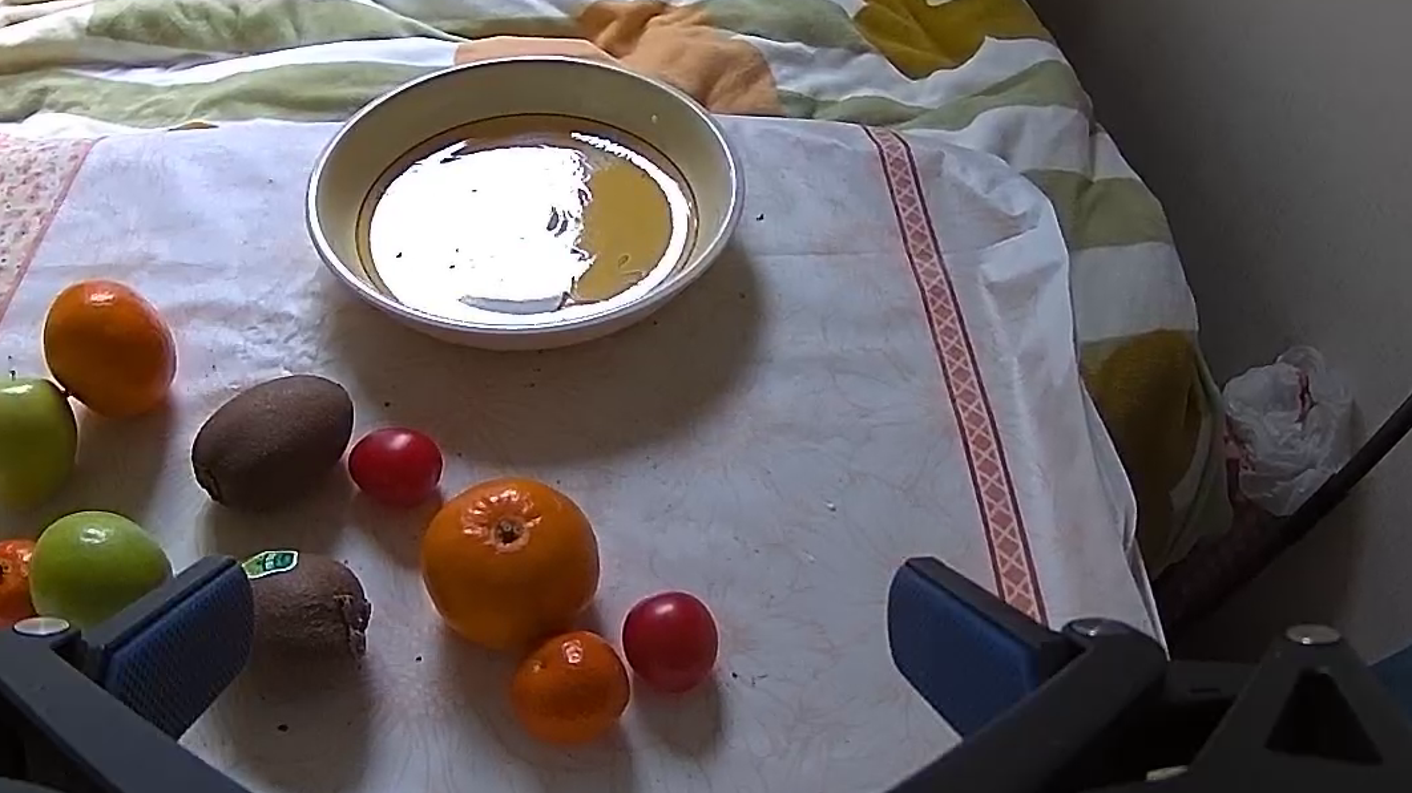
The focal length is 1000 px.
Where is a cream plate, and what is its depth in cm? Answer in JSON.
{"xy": [537, 201], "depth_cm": 48.4}
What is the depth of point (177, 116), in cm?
88.5
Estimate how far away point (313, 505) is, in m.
0.38
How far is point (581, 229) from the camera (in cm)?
46.9
